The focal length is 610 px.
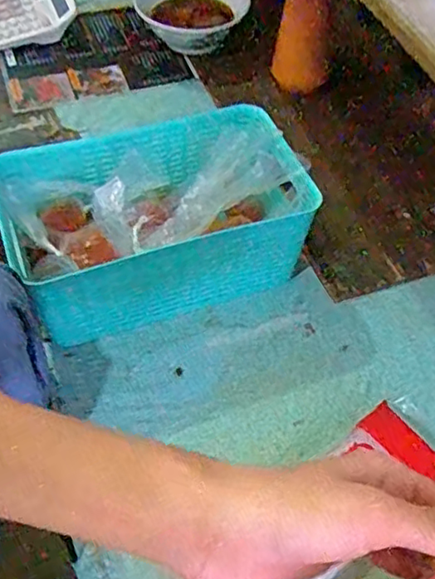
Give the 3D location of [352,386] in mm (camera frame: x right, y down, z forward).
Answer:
(127, 92, 568)

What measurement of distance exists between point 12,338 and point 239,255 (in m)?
0.216

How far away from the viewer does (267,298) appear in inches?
24.29

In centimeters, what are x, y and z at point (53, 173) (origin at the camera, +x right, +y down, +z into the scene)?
(-15.9, -11.2, 59.7)

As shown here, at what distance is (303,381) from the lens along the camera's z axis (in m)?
0.573

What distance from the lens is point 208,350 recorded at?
1.929ft

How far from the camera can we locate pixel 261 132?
0.611 metres

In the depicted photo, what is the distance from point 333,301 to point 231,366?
13.2 centimetres

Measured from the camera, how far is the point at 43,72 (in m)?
0.937

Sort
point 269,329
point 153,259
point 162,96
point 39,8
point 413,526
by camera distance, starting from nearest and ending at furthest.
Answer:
1. point 413,526
2. point 153,259
3. point 269,329
4. point 162,96
5. point 39,8

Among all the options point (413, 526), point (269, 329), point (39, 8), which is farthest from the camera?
point (39, 8)

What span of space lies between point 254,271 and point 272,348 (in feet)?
0.255

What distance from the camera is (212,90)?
3.223 ft

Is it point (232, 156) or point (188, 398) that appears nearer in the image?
point (188, 398)

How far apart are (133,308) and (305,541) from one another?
35.5 cm

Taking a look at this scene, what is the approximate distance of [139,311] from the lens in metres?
0.567

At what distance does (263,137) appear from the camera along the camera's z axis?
0.612 metres

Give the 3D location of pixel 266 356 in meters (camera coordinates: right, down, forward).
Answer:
(0.047, 0.065, 0.586)

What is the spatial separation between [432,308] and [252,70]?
0.523m

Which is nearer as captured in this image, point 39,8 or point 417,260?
point 417,260

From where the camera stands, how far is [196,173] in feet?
1.992

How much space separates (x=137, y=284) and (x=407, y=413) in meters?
0.273
